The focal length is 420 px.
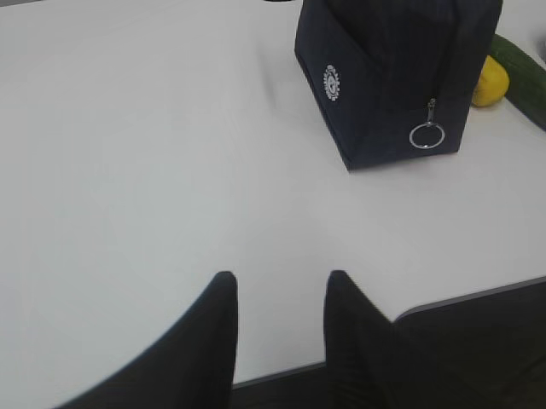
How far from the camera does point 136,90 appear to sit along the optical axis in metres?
0.40

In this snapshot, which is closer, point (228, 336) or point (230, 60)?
point (228, 336)

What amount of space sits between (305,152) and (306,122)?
34 mm

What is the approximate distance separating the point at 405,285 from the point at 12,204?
0.30 metres

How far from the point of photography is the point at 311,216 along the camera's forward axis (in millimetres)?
317

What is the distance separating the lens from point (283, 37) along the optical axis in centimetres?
43.6

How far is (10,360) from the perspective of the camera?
26.4 cm

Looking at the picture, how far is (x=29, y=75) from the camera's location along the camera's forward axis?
413 mm

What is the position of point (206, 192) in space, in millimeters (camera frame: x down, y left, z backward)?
(1, 52, -331)

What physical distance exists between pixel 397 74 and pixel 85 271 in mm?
247

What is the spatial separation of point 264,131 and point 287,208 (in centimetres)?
8.0

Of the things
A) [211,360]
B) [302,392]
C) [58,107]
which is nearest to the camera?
[211,360]

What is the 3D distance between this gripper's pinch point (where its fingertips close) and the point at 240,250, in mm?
184

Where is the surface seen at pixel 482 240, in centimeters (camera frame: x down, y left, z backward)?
(3.7, -15.3, -31.0)

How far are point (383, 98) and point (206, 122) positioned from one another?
0.16 meters

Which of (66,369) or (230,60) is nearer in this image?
(66,369)

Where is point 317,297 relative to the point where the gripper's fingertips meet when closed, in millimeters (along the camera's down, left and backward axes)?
(41, -28, -165)

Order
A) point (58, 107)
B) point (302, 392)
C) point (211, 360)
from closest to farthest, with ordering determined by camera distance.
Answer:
point (211, 360), point (302, 392), point (58, 107)

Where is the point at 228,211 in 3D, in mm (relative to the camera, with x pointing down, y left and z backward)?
(16, 34, -321)

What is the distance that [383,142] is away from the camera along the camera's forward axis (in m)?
0.31

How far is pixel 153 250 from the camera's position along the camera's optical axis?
0.30m

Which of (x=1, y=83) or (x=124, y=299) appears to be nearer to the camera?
(x=124, y=299)

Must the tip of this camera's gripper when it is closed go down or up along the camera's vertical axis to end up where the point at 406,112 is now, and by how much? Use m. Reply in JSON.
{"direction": "up", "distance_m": 0.085}

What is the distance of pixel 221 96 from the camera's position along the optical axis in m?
0.39

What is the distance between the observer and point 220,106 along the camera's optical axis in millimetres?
381

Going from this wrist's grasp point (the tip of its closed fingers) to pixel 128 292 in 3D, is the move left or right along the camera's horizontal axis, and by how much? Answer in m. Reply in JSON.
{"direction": "left", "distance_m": 0.100}

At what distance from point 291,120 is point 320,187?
75mm
